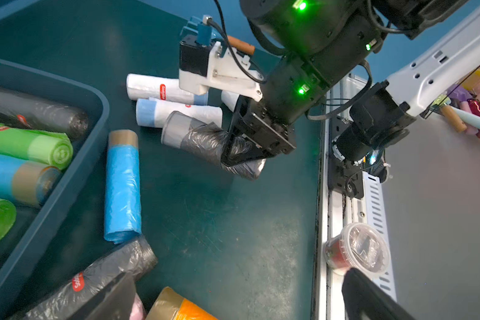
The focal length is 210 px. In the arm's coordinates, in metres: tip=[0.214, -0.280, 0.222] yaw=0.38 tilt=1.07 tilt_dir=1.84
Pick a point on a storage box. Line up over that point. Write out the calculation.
Storage box: at (40, 79)
Spot straight below the gripper: (203, 294)
Error right in the image ≈ -0.251 m
Error up in the image ≈ 0.234 m
Image right, in the arm's axes = (cos(yaw), sin(yaw)) = (cos(0.38), sin(0.38)) = (0.929, 0.371)
Image up, in the arm's axes = (-sin(yaw), cos(yaw)) = (-0.371, 0.929)
Move = error right × image right + error up × image up = -0.251 × (0.929, 0.371) + 0.234 × (-0.371, 0.929) = (-0.320, 0.124) m
New position = tip + move = (0.214, -0.280) + (-0.320, 0.124) = (-0.106, -0.156) m
Distance to move = √((-0.320)² + 0.124²) = 0.343 m
Lined up before moving (within 0.02 m)? 0.343 ≥ 0.02, so no
